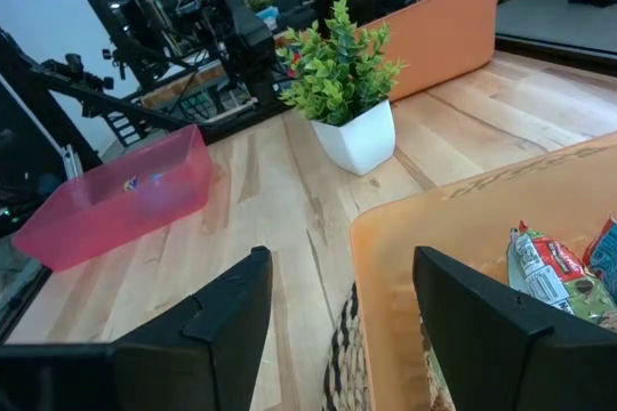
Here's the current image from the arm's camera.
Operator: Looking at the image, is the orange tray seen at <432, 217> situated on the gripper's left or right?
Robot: right
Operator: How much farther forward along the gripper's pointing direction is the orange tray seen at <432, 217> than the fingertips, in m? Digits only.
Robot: 0.119
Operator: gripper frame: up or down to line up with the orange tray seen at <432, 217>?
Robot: down
